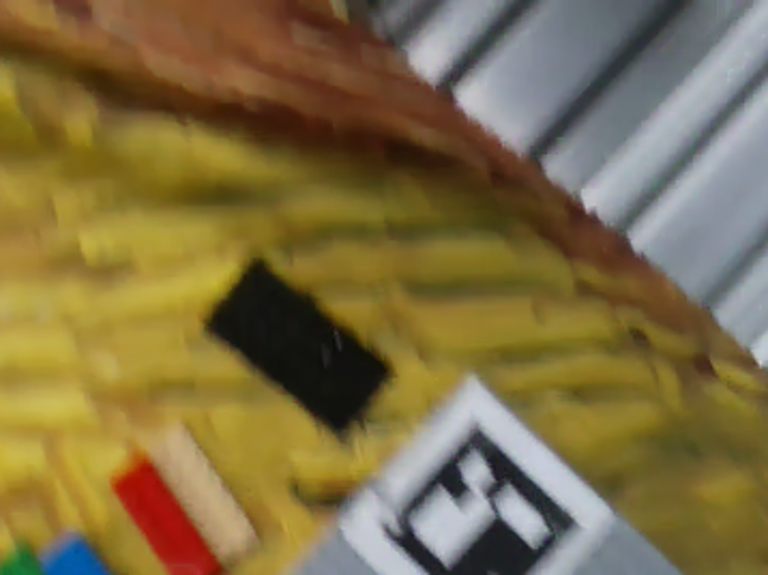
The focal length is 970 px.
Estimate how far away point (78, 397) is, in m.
0.340
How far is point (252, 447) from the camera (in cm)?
33.9
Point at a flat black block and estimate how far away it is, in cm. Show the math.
Pixel: (297, 342)
Endpoints: (229, 290), (370, 402)
Span in the image = sqrt((370 - 229)**2 + (402 - 290)**2) = 180 px
True span ~ 6.3 cm
Depth = focal length * true span / span in the image = 970 * 6.3 / 180 = 34.0 cm
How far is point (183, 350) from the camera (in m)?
0.339
